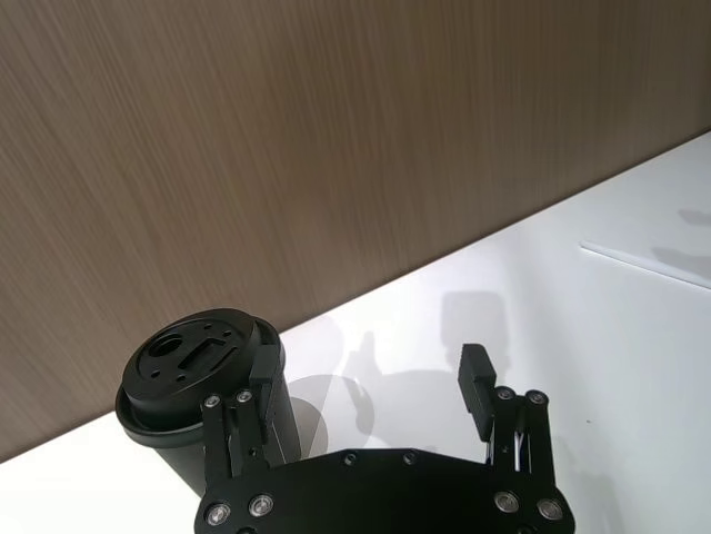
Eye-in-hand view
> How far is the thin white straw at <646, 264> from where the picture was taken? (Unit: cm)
37.7
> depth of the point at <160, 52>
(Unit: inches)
11.3
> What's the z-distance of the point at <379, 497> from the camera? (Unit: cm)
11.3
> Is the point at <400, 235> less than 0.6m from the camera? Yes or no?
yes
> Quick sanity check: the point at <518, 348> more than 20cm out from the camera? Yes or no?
yes
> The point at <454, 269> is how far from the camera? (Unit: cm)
43.2
